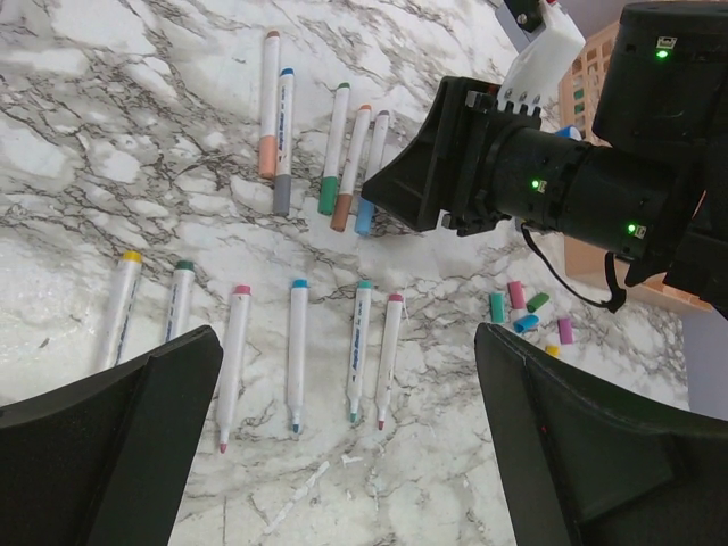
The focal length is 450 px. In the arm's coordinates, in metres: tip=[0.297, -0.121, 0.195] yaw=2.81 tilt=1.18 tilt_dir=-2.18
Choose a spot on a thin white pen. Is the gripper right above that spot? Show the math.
Thin white pen: pixel (233, 347)
Where the gripper would land: (204, 357)
Error right in the image ≈ 0.018 m
Error up in the image ≈ 0.007 m
Image right, in the arm's axes = (cos(yaw), sin(yaw)) = (cos(2.81), sin(2.81)) = (-0.946, 0.326)
Image up, in the arm's axes = (-sin(yaw), cos(yaw)) = (-0.326, -0.946)
Move = error right * image right + error up * image up = 0.018 * (-0.946, 0.326) + 0.007 * (-0.326, -0.946) = (-0.019, -0.001) m
Goal = tip + move = (0.297, -0.121) + (-0.019, -0.001) = (0.278, -0.122) m
Distance to move = sqrt((-0.019)^2 + (-0.001)^2) = 0.019 m
Lined up (within 0.02 m)? 0.019 < 0.02, so yes
